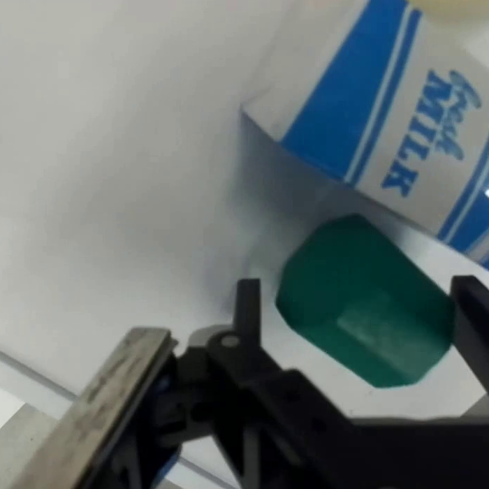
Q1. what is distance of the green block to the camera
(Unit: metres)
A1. 0.145 metres

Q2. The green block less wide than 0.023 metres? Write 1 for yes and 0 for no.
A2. 0

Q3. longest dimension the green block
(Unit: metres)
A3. 0.055 metres

